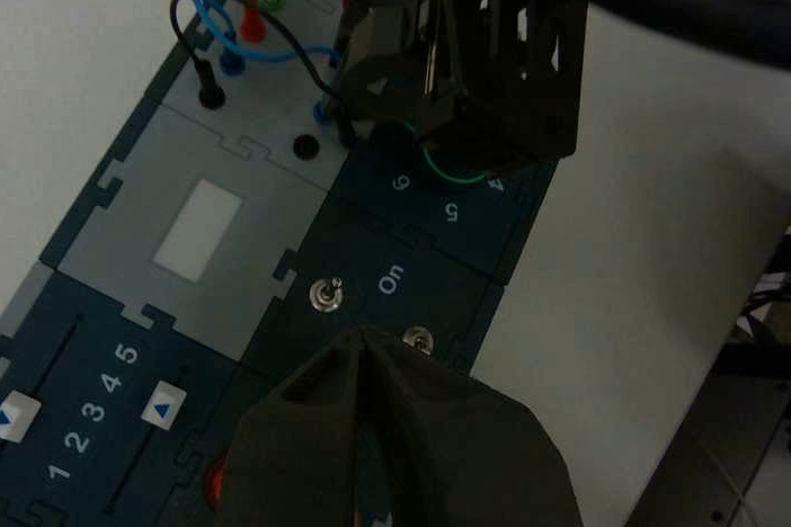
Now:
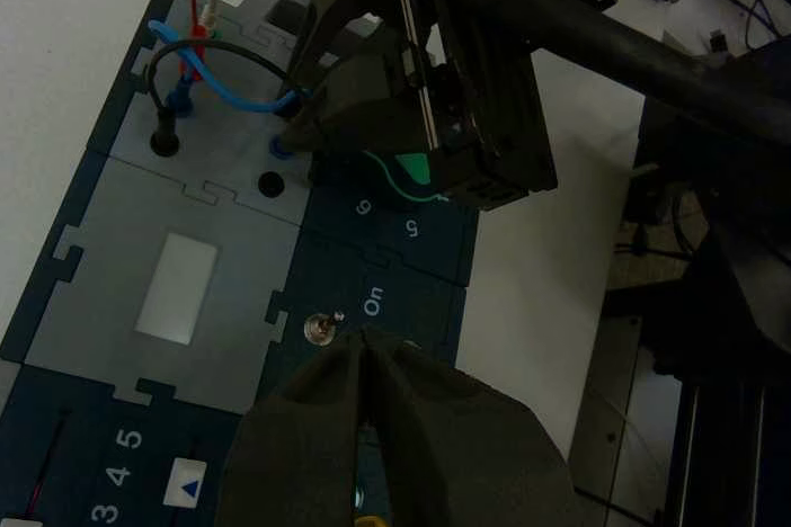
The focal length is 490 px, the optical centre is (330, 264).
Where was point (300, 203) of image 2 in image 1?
[332, 169]
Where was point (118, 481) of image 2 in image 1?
[110, 387]
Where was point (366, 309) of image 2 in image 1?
[381, 285]
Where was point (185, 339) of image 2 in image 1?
[194, 278]
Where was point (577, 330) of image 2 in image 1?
[674, 373]
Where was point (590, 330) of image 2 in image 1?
[694, 377]
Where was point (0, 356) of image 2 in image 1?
[41, 259]
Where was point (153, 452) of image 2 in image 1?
[144, 370]
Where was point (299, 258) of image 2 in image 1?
[320, 222]
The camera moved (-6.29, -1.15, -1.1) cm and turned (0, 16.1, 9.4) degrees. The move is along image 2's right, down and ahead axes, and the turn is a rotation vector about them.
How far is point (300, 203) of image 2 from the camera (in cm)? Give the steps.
Same point in image 1: (332, 169)
Lens distortion: small
Corrected for the turn = (332, 169) rotated by (0, -16.1, -9.4) degrees = (175, 177)
Disparity in x = 175 - 300 = -125 px
Pixels from centre = 175 - 330 = -155 px
Depth = (focal length · move right - pixels from centre · move ahead) / disparity = (490 · (-6.29) - (-155) · (-1.1)) / (-125) = (-3082.1 - 170.5) / (-125) = -3252.6 / (-125) = 26.0 cm
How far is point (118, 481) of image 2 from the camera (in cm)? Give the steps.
Same point in image 1: (110, 387)
Lens distortion: small
Corrected for the turn = (110, 387) rotated by (0, -16.1, -9.4) degrees = (-54, 463)
Disparity in x = -54 - 118 = -172 px
Pixels from centre = -54 - 330 = -384 px
Depth = (focal length · move right - pixels from centre · move ahead) / disparity = (490 · (-6.29) - (-384) · (-1.1)) / (-172) = (-3082.1 - 422.4) / (-172) = -3504.5 / (-172) = 20.4 cm
